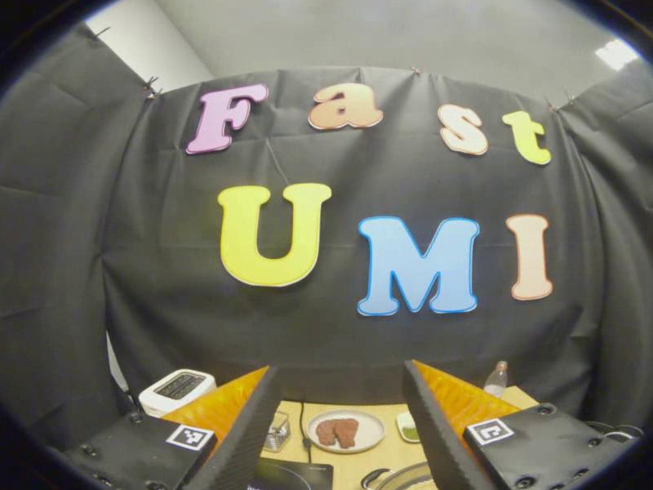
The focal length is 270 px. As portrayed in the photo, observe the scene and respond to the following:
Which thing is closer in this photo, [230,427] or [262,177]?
[230,427]

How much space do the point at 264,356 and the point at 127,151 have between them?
3.565 ft

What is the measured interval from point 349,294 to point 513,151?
0.873 meters

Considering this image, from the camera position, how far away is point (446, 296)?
28.78 inches

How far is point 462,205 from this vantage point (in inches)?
29.66

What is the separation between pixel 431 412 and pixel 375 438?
0.663 m

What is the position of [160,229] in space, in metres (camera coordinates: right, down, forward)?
(-0.578, -0.064, 0.778)

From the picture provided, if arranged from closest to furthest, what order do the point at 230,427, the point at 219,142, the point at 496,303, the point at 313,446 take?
the point at 230,427 < the point at 313,446 < the point at 496,303 < the point at 219,142

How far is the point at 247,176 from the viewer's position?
2.611 ft

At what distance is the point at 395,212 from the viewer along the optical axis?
76.2cm

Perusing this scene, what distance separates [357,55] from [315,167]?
2279 mm

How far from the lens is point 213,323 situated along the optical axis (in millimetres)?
753

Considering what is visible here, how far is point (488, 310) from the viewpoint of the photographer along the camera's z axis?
27.97 inches

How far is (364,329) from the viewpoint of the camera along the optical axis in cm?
74.1

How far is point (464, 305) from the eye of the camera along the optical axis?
2.383 ft

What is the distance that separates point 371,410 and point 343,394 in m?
0.116

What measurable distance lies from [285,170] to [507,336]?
989 millimetres

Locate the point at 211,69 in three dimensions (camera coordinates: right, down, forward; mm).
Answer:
(-1361, -2362, 2180)

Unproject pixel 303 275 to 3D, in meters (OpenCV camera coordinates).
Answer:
(-0.068, 0.102, 0.757)

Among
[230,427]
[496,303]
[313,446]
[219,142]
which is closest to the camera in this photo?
[230,427]

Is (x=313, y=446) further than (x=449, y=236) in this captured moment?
No

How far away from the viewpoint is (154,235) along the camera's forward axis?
0.776m

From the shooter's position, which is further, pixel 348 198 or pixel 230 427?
pixel 348 198
